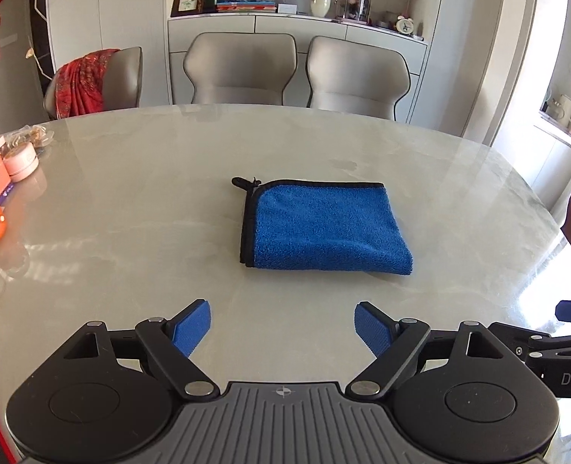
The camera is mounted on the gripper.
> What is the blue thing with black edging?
It is a folded blue cloth.
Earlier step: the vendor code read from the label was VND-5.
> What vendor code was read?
VND-5
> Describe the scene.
A folded blue cloth with dark edging lies on a large, pale, glossy table. Grey chairs stand along the far side, one with something red draped over it, and there are white cabinets behind them. The gripper's black and blue fingers reach in from the bottom of the view.
> From the camera's point of view, is pixel column 257, row 204 more than 70cm away? True or false?
False.
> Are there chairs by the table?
Yes, along the far side.
